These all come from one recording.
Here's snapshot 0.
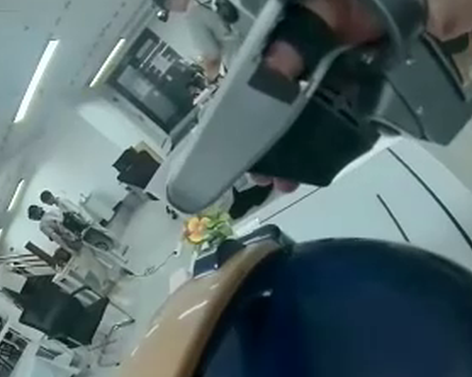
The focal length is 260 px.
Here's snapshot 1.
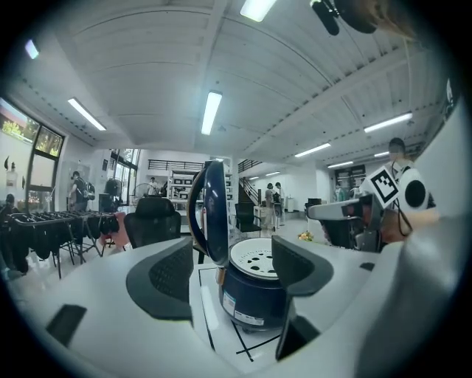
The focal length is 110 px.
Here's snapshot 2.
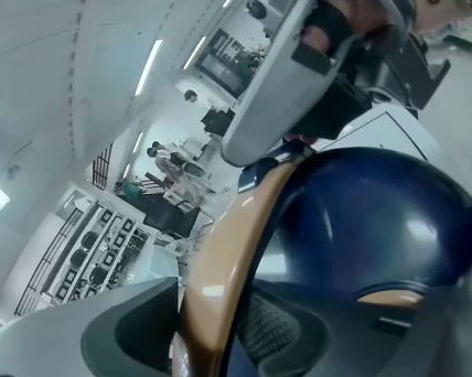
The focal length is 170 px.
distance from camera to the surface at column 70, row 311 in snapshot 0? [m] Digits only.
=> 1.78
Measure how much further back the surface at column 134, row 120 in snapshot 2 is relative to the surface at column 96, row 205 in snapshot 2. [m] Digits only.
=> 1.48
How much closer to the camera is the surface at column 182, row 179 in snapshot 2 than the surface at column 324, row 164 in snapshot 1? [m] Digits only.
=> 1.33
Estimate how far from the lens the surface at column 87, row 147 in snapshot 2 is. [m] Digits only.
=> 2.68
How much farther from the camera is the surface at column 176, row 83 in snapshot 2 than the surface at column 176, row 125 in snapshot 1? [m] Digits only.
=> 1.91
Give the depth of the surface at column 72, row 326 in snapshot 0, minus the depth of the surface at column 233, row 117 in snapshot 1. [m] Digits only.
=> -0.52
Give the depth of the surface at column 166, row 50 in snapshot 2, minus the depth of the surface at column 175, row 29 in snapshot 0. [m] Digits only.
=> -2.70
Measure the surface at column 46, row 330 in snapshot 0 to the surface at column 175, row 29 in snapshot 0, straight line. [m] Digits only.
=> 6.61
